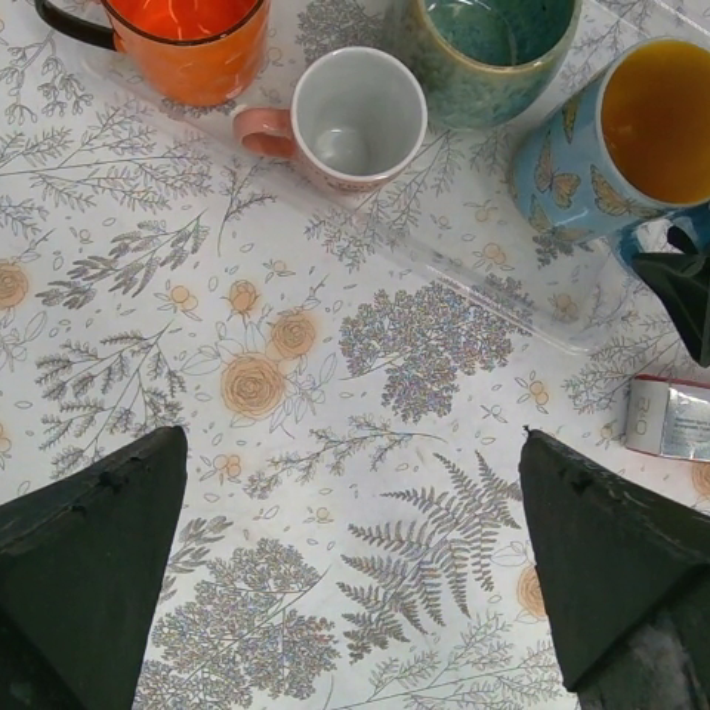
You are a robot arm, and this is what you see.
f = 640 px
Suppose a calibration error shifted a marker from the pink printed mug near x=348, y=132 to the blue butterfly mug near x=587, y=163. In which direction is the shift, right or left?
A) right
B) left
A
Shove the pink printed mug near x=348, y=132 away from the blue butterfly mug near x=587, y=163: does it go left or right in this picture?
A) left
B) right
A
